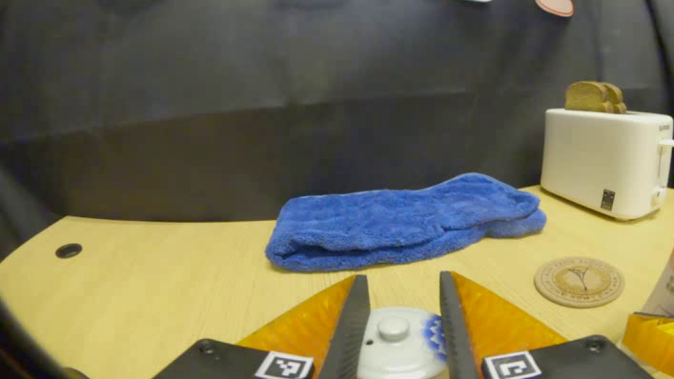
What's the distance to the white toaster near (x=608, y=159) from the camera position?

Approximately 11.8 inches.

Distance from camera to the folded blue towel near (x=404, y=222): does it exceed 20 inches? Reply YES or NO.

NO.

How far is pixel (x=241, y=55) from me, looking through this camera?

15.5 inches.

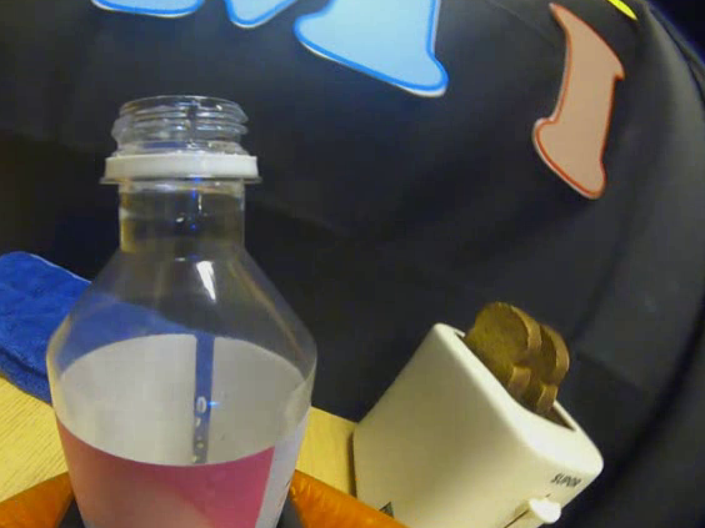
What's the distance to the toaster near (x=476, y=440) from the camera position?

Approximately 8.4 inches.

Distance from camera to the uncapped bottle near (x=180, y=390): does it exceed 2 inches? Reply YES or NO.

YES.

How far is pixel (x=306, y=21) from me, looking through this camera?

12.4 inches.

